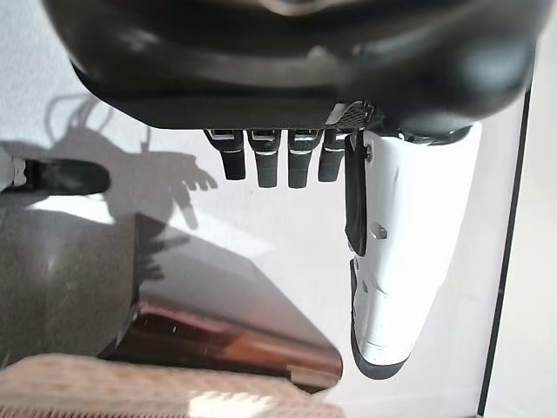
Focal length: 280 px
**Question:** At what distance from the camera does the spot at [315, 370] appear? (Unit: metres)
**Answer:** 0.326 m

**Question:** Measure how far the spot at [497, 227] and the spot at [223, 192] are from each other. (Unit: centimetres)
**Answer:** 131.6 cm

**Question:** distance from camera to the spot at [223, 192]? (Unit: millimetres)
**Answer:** 640 mm

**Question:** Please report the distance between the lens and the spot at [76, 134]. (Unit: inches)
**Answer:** 19.0 in

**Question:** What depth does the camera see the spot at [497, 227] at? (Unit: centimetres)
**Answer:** 130.4 cm

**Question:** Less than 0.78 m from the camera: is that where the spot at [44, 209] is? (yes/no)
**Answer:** Yes

